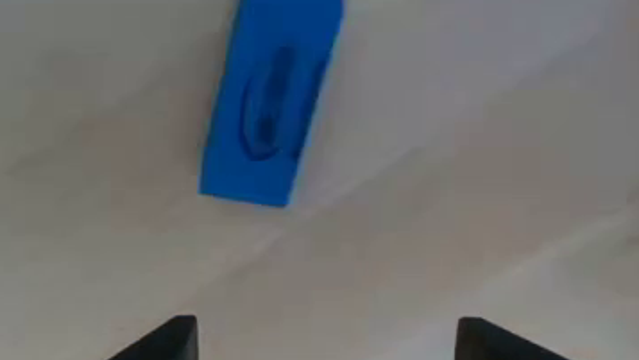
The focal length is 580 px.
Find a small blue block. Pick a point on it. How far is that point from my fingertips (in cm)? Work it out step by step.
Where the fingertips would meet: pixel (334, 339), depth ≈ 10.9 cm
Small blue block: pixel (272, 79), depth ≈ 12.3 cm
Forward = object depth − fingertip depth = 12.3 − 10.9 = 1.4 cm
Right of the fingertips ≈ -1.2 cm
Down from the fingertips ≈ -5.3 cm
Distance = √(forward² + right² + down²) = √(1.4² + (-1.2)² + (-5.3)²) = 5.6 cm
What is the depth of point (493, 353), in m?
0.09
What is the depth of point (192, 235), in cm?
13.6
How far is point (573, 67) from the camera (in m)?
0.14
